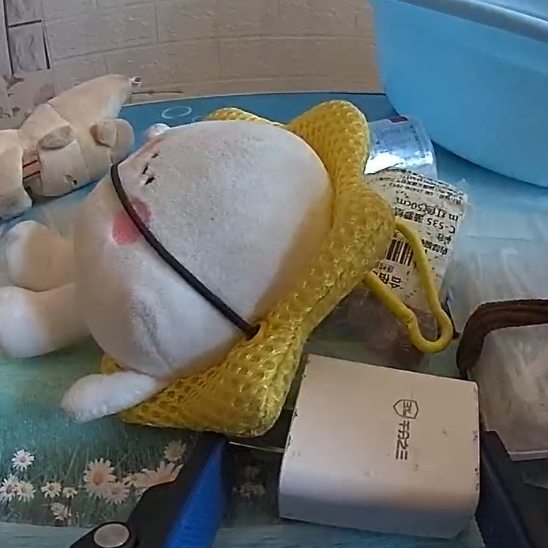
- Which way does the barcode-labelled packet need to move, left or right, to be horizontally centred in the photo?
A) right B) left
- B
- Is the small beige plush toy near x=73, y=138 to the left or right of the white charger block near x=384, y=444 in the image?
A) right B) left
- B
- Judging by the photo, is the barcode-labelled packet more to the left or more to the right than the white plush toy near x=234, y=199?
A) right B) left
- A
